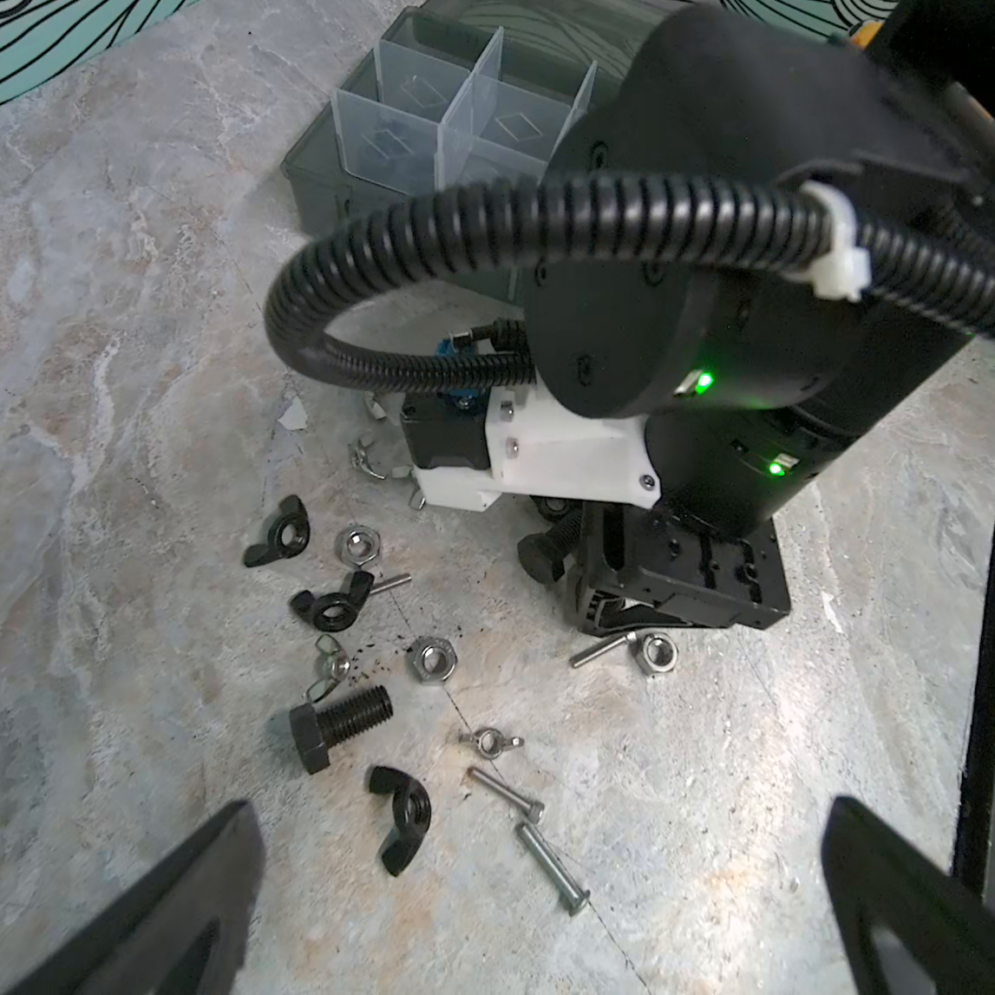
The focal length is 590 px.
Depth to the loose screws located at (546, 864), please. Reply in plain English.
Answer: The depth is 249 mm.
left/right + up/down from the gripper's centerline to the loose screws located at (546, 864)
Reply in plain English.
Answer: Shift it 0 mm right and 160 mm down.
